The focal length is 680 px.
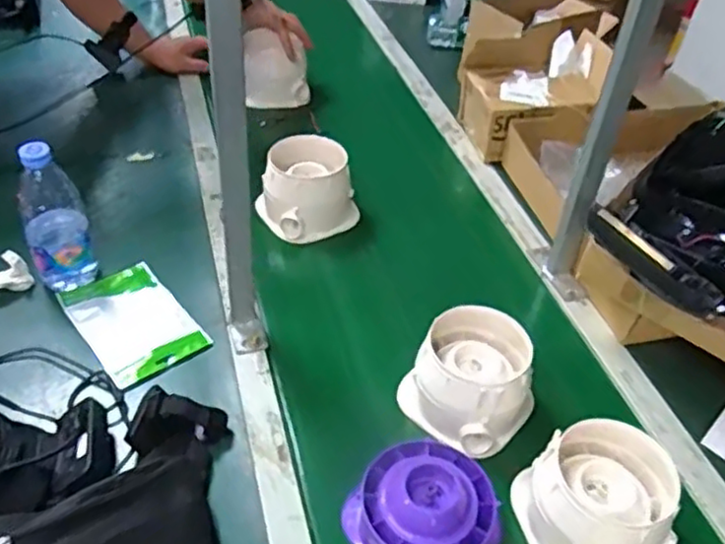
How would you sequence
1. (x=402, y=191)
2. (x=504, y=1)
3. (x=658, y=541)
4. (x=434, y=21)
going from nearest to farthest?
1. (x=658, y=541)
2. (x=402, y=191)
3. (x=504, y=1)
4. (x=434, y=21)

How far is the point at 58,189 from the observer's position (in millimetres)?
804

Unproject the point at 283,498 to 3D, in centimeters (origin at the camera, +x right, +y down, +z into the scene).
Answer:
(-7.9, 22.5, 68.0)

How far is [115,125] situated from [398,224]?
1.713 feet

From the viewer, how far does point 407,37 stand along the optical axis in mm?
1478

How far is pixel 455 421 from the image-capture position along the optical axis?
742mm

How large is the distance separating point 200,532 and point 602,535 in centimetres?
35.5

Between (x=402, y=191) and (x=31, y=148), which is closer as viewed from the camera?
(x=31, y=148)

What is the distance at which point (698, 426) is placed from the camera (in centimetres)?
77.4

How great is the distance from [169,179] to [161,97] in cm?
27.7

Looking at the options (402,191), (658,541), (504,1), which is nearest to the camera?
(658,541)

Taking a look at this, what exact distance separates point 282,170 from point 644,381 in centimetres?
55.3

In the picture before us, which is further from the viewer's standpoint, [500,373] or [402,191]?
[402,191]

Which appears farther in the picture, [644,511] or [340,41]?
[340,41]

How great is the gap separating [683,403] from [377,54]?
932mm

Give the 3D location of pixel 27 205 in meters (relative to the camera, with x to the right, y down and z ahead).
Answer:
(-0.383, -0.076, 0.783)

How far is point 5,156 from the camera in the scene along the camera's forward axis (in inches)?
40.66

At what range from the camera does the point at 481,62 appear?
115.0 centimetres

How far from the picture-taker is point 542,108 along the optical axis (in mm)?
1084

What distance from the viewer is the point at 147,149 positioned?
3.665ft

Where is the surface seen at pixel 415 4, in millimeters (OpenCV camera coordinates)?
(121, -615, 1572)

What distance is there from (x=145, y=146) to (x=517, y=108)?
23.87 inches

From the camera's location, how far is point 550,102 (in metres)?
1.092
